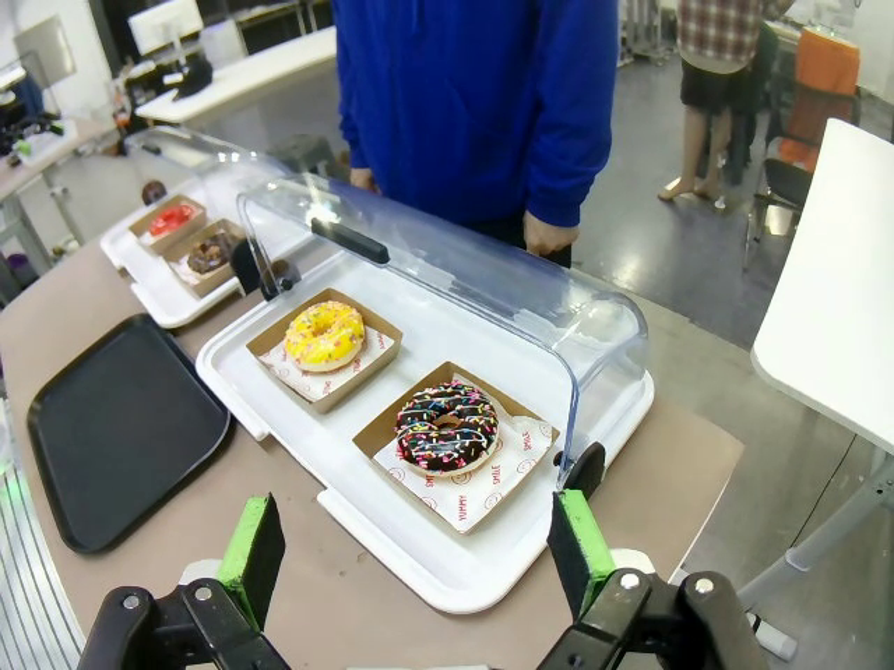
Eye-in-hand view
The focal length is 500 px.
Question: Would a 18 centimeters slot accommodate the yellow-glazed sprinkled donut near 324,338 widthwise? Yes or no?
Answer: yes

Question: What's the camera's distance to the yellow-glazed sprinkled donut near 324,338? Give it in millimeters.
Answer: 545 millimeters

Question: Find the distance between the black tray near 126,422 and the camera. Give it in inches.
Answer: 21.1 inches

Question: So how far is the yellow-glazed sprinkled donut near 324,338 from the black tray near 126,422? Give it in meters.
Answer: 0.285 meters

